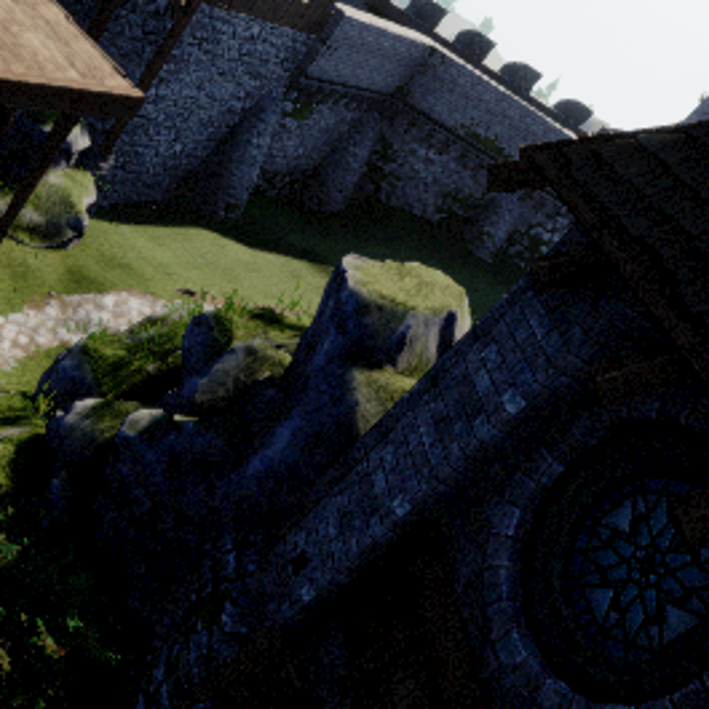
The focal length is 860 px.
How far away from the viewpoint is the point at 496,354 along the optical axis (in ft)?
27.0

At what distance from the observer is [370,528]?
28.3 ft

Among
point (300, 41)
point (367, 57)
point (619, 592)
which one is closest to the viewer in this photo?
point (619, 592)

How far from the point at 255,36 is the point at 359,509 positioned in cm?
2286

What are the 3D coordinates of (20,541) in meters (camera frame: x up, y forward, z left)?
(-2.18, 9.65, 3.91)

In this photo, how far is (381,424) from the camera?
31.5 feet

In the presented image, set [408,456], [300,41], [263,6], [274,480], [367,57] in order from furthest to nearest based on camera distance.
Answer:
[367,57], [300,41], [263,6], [274,480], [408,456]

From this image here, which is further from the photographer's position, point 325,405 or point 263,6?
point 263,6

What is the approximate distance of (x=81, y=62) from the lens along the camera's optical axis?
14698 millimetres

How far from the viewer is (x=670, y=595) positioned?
6671mm

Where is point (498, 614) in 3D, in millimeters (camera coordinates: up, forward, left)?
(-1999, 7327, -1050)

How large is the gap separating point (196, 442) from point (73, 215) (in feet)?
44.8

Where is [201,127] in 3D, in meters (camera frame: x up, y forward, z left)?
(8.24, 29.81, 5.51)

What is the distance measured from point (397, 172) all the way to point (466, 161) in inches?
127

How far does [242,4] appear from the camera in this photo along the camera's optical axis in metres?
25.9

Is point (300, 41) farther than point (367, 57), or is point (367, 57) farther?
point (367, 57)

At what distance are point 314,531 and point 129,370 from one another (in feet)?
17.1

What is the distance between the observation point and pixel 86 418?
11.4 meters

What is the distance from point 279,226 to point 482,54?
14628 mm

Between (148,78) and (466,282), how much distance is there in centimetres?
1989

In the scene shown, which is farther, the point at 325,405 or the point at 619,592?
the point at 325,405

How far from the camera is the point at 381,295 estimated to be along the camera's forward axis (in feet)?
37.0

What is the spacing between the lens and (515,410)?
25.5 ft
